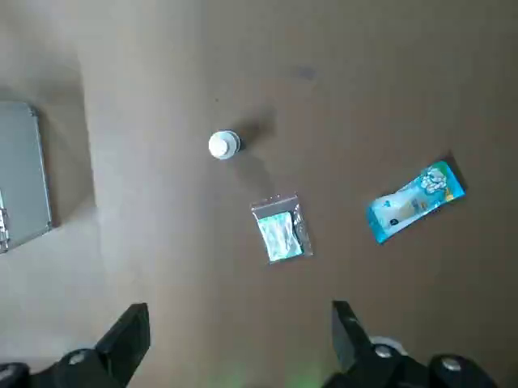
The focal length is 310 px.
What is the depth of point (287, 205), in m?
0.591
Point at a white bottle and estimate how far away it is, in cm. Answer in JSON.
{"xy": [223, 143], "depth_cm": 48.1}
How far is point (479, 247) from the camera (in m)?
0.587
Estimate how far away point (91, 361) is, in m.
0.095
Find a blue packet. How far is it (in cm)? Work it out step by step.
Position in the image: (392, 212)
Opposite edges: (369, 225), (454, 176)
Size in the image = √((454 − 369)² + (225 − 176)²) = 98 px
Physical size ≈ 17.1 cm
Depth = focal length × physical size ÷ size in the image = 310 × 17.1 ÷ 98 = 54.1 cm
